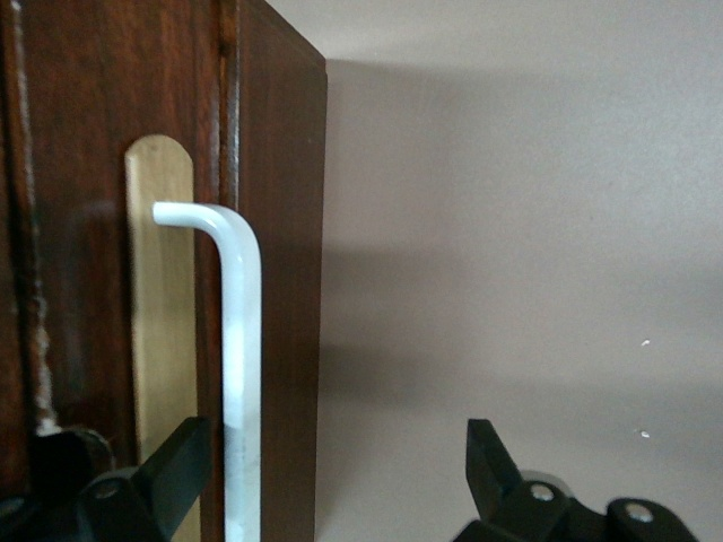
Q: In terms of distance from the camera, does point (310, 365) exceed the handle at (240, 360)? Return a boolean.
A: True
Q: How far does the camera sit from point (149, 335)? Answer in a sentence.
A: Looking through the camera, point (149, 335) is about 0.138 meters away.
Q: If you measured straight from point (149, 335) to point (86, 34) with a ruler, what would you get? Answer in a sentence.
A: Taking depth into account, point (149, 335) and point (86, 34) are 0.086 meters apart.
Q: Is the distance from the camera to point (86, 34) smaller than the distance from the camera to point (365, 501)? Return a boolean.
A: True
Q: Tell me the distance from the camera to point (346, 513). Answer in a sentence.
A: The estimated depth of point (346, 513) from the camera is 0.314 meters.
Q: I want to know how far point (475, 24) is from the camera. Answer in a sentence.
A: Seen from the camera, point (475, 24) lies at a depth of 0.247 meters.
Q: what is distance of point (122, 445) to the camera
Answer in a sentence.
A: From where the picture was taken, point (122, 445) is about 0.134 meters away.
